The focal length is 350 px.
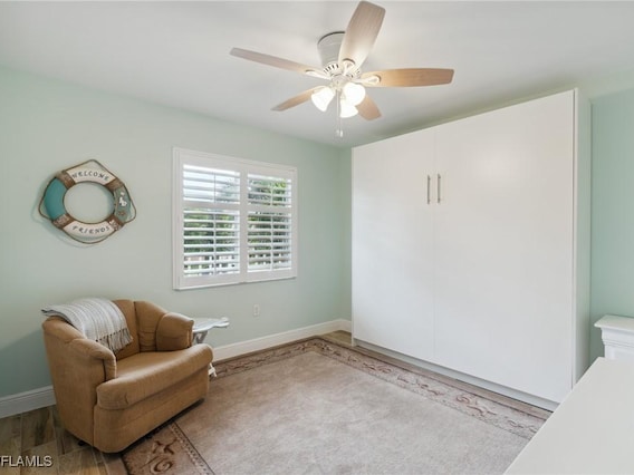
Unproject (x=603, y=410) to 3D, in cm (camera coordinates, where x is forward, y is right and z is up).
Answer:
(84, 71, -43)

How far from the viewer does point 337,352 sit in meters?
3.81

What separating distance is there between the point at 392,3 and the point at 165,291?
9.56 feet

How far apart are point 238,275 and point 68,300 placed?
1450mm

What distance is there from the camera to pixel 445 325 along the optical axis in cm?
308

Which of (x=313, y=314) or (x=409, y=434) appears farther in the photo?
(x=313, y=314)

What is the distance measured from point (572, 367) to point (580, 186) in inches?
50.0

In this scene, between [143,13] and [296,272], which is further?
[296,272]

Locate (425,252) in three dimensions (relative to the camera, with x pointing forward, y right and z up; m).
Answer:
(3.23, 1.02, -0.14)

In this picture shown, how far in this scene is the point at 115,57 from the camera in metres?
2.40

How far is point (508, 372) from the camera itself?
2.68 metres

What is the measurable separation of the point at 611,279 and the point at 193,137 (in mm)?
3759

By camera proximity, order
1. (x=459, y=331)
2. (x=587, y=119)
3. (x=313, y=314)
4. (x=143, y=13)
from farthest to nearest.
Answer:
1. (x=313, y=314)
2. (x=459, y=331)
3. (x=587, y=119)
4. (x=143, y=13)

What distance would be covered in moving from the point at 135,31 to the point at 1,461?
259 cm

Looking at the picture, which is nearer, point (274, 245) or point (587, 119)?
point (587, 119)

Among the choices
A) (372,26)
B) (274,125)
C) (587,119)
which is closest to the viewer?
(372,26)

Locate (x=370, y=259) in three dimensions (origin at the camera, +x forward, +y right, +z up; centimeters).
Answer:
(377, 58, -24)

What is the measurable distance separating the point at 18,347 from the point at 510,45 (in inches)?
156

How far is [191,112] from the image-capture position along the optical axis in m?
3.44

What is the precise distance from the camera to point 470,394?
2.78 meters

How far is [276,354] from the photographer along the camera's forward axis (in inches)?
148

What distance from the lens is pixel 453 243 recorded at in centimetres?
301

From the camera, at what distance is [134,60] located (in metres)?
2.44
